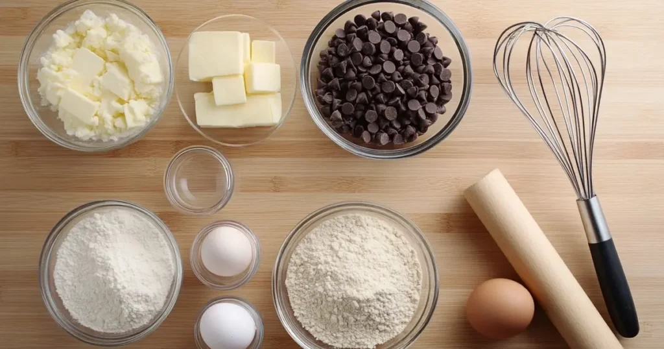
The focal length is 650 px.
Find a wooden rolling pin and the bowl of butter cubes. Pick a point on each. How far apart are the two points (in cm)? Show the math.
Wooden rolling pin: at (538, 264), depth ≈ 53.9 cm
Bowl of butter cubes: at (235, 80), depth ≈ 54.6 cm
Difference in the image plane ≈ 29.5 cm
Depth difference = 54.6 - 53.9 = 0.7 cm
Total distance = √(difference in the image plane² + depth difference²) = √(29.5² + 0.7²) = 29.5 cm
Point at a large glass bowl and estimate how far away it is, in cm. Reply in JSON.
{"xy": [58, 302], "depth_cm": 55.1}
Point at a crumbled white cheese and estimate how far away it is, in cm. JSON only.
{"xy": [101, 78], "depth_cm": 53.8}
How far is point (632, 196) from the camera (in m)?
0.582
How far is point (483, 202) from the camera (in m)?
0.544
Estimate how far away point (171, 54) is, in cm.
57.9
